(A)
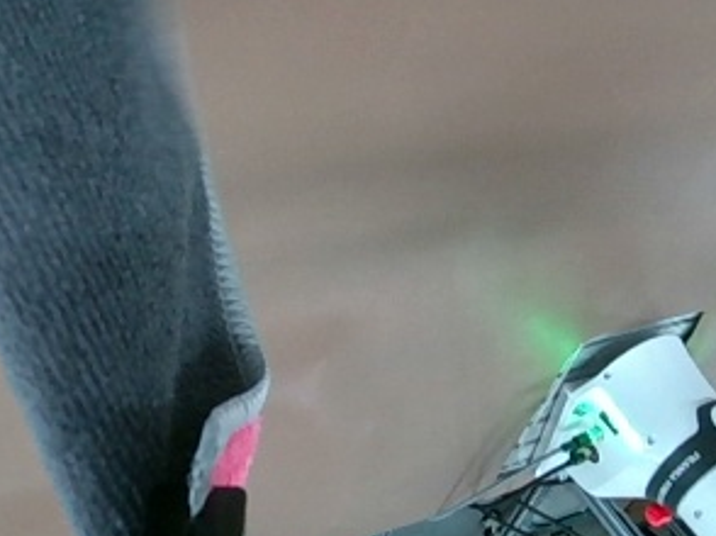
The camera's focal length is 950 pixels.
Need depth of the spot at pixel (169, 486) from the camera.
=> The camera is 17.0 cm from the spot at pixel (169, 486).
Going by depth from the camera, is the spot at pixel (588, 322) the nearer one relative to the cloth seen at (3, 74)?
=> no
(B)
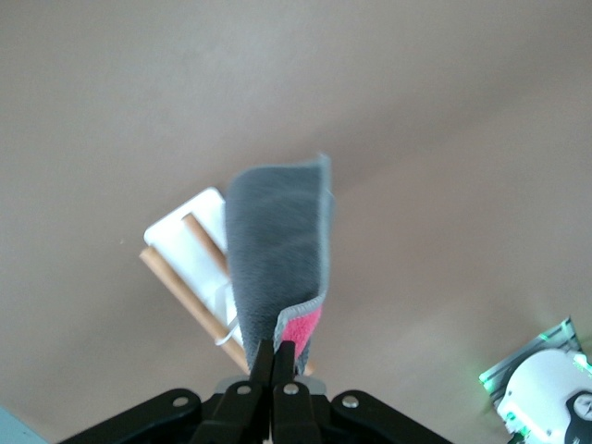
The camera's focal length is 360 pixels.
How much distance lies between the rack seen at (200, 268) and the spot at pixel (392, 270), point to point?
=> Best guess: 27.7 cm.
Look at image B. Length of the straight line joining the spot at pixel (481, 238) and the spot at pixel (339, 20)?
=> My estimate is 37.4 cm.
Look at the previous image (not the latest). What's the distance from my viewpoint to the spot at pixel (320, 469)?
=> 93.9 cm or so.
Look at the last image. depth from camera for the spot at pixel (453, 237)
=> That's 54.0 cm.
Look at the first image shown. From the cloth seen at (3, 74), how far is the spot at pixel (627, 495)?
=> Just about 104.4 cm.
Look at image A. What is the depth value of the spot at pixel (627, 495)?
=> Looks like 109.7 cm.
